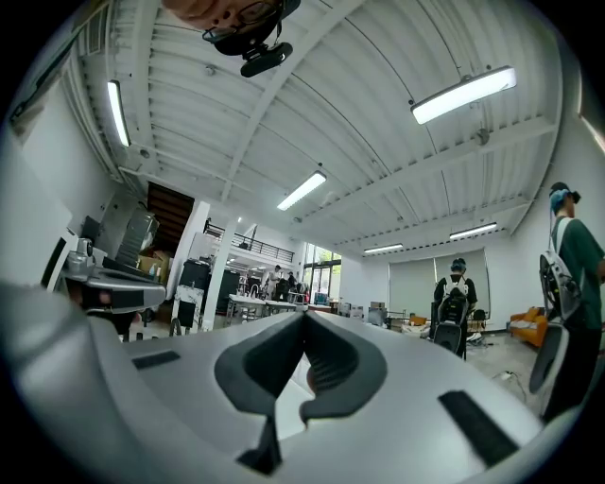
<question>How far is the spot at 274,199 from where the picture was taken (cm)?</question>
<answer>around 309.9 cm</answer>
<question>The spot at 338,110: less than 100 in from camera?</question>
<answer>yes</answer>
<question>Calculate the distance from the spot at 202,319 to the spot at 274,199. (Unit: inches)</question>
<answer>around 118.3 in</answer>
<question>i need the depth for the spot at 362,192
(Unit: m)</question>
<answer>around 2.342 m</answer>
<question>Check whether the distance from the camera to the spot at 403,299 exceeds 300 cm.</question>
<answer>yes</answer>
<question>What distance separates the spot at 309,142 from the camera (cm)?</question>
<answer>around 169.7 cm</answer>
